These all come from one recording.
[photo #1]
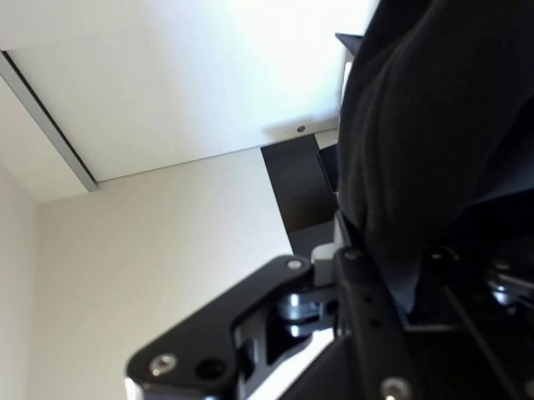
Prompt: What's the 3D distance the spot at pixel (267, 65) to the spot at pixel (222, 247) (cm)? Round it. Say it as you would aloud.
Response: ninety-two centimetres

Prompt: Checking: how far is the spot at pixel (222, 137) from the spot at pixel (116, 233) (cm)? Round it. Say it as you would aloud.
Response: seventy-five centimetres

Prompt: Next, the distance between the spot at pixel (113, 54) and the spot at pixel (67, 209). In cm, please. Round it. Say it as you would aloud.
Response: ninety-two centimetres

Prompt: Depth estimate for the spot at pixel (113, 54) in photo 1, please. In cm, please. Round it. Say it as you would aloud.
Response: one hundred seventy-five centimetres

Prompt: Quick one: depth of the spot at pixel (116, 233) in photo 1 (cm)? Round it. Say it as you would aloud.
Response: two hundred fourteen centimetres

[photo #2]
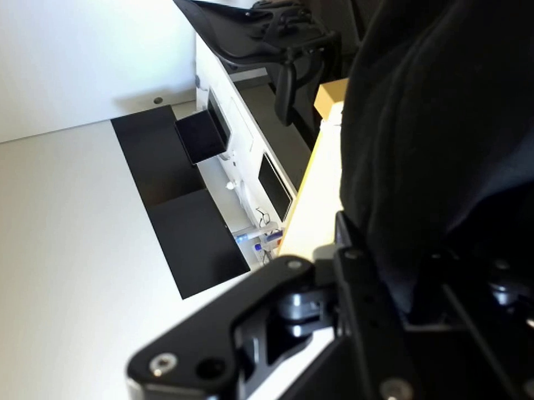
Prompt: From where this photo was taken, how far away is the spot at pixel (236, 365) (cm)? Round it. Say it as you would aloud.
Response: nine centimetres

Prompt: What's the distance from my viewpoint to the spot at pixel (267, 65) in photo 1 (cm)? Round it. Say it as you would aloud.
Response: one hundred ninety-nine centimetres

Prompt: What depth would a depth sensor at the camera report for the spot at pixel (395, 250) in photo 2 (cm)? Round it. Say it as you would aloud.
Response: thirteen centimetres

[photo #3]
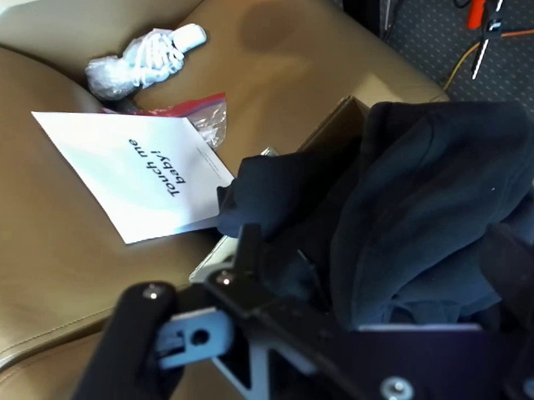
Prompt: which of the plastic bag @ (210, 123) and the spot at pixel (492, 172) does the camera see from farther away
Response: the plastic bag @ (210, 123)

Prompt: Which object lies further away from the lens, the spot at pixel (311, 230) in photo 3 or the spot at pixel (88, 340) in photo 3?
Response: the spot at pixel (311, 230) in photo 3

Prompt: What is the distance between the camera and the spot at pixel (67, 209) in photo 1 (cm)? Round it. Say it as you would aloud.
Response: two hundred twenty-four centimetres

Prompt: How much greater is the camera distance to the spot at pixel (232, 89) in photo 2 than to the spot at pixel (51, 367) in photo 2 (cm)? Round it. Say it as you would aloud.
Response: thirty-two centimetres

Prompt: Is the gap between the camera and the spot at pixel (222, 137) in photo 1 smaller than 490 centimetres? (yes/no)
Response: yes

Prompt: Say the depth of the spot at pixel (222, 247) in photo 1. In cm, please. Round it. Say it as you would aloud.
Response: two hundred six centimetres

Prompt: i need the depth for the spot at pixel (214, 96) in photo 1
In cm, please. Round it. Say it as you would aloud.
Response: two hundred six centimetres

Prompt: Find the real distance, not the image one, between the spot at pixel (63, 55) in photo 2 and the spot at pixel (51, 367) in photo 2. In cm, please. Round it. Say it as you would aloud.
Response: one hundred thirty-three centimetres

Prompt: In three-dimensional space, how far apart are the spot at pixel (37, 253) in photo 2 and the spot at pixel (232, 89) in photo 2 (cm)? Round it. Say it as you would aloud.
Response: one hundred fourteen centimetres

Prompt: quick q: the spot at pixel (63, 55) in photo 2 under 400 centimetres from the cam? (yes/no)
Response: yes

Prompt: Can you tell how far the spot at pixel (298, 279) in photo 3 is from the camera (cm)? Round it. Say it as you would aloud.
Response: forty-eight centimetres

